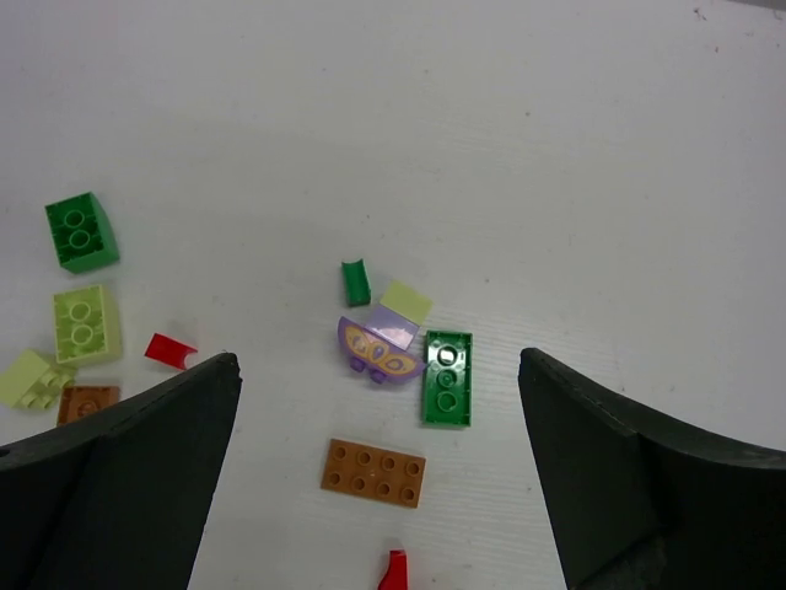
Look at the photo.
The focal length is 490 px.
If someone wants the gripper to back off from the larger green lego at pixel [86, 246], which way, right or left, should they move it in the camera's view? right
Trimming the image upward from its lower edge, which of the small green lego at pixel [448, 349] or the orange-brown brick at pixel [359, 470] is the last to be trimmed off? the small green lego
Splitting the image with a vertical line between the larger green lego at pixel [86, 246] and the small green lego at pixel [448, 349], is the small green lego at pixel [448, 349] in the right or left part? right
